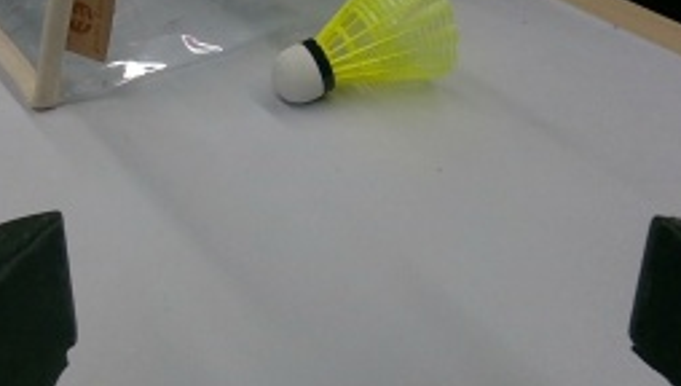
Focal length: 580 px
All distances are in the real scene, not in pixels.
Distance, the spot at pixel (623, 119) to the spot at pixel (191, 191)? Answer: The spot at pixel (191, 191) lies at a distance from the spot at pixel (623, 119) of about 216 millimetres.
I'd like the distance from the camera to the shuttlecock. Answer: From the lens, the shuttlecock is about 265 millimetres away.
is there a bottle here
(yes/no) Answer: no
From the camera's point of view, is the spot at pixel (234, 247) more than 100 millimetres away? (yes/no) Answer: yes
